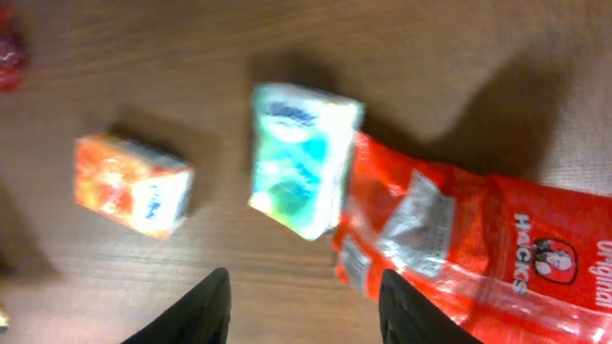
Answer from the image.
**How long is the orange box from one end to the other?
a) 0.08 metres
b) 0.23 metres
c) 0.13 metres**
a

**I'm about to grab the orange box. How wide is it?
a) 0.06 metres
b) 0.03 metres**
a

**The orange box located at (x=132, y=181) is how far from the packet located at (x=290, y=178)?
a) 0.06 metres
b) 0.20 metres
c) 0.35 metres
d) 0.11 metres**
d

